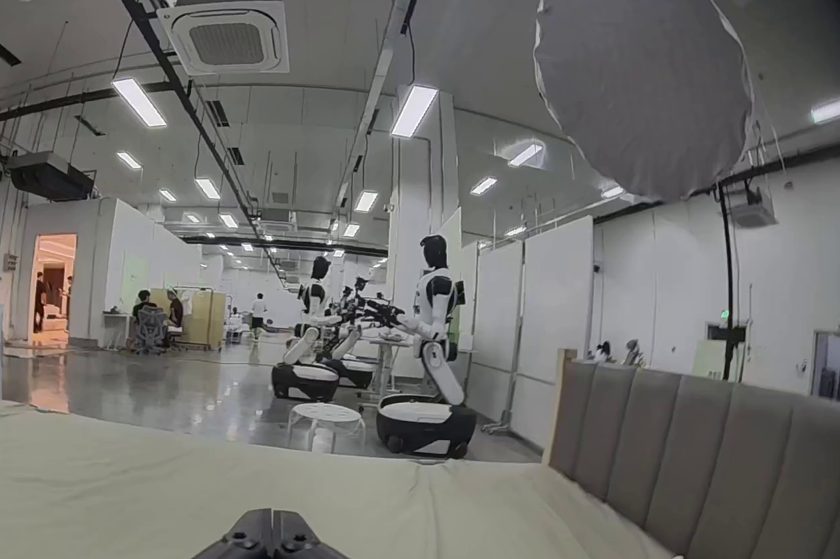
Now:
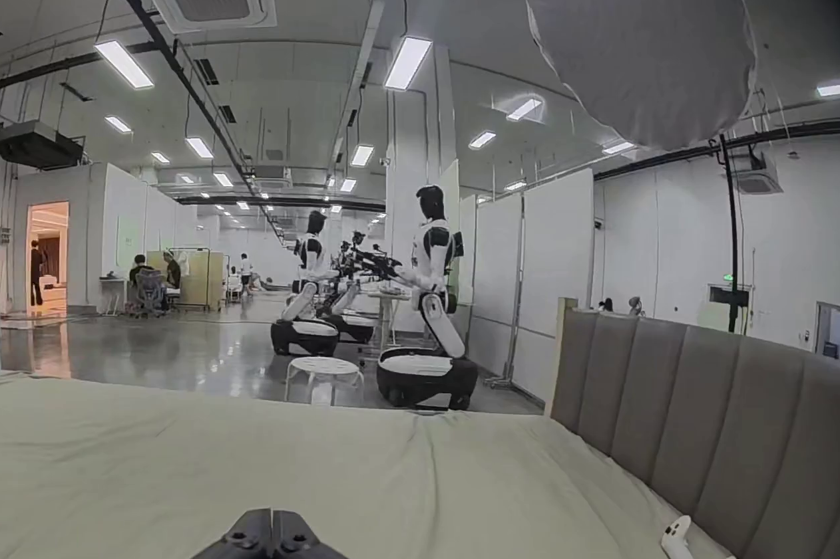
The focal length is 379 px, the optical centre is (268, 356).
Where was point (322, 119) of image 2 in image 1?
[328, 164]
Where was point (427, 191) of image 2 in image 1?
[431, 241]
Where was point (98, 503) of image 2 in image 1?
[110, 544]
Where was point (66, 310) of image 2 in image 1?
[67, 341]
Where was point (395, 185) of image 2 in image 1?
[398, 231]
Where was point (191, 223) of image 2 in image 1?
[195, 262]
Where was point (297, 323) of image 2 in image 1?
[297, 367]
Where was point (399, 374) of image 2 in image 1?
[399, 421]
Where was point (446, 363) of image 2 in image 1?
[446, 410]
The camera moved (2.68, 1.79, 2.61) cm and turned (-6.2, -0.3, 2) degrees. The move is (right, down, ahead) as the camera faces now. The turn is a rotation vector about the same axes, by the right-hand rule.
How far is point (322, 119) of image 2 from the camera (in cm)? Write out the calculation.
Match in image 1: (328, 164)
Lens distortion: too large to triangulate
Estimated depth ≈ 787.2 cm
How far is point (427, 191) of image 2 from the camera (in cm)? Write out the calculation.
Match in image 1: (431, 241)
Lens distortion: too large to triangulate
Estimated depth ≈ 238.0 cm
